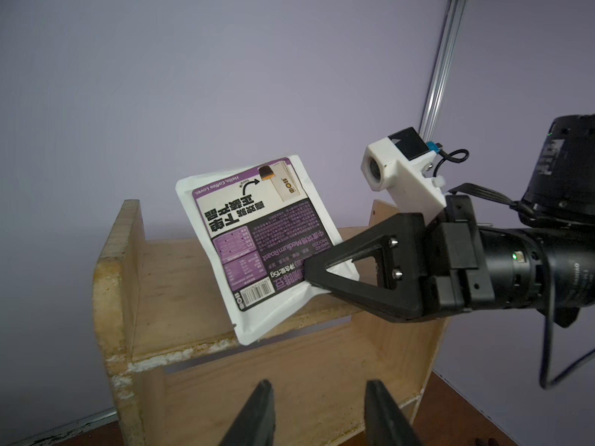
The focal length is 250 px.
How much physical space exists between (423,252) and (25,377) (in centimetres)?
68.5

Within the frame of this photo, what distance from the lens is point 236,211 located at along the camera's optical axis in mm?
184

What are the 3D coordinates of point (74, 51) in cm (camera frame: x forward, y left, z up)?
(38.6, 30.1, 21.7)

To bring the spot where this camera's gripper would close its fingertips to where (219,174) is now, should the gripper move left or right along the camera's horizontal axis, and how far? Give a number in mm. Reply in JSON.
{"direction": "left", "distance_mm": 64}

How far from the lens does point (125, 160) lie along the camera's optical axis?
44.5 cm

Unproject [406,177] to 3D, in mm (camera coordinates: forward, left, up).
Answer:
(190, -85, 32)

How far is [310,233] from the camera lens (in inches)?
7.20

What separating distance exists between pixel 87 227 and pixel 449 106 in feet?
2.82

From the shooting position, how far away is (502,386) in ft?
1.82

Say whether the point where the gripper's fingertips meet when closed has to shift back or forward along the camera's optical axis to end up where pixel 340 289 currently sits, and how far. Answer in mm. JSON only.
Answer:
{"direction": "forward", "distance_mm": 68}

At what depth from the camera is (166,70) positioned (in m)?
0.44

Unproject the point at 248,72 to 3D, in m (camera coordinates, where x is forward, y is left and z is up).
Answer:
(0.493, 0.087, 0.258)

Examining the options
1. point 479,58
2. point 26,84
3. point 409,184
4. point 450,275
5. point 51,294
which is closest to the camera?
point 450,275

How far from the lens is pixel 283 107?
0.54 m

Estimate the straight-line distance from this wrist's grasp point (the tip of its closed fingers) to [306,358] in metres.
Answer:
0.40

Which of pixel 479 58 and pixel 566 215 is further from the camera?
pixel 479 58

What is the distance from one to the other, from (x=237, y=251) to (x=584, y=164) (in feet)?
0.73

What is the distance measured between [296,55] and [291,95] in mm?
67

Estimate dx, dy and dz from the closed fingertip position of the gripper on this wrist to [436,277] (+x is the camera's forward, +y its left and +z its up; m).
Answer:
(0.044, -0.071, 0.028)

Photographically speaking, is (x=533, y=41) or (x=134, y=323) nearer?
(x=134, y=323)

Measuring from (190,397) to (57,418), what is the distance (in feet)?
1.21

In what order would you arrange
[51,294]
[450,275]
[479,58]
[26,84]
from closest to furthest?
[450,275], [26,84], [51,294], [479,58]

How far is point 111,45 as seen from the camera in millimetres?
401

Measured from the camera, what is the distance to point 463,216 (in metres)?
0.15

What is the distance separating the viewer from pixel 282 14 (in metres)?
0.49

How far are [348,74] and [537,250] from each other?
1.836ft

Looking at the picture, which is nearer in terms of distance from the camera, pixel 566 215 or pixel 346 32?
pixel 566 215
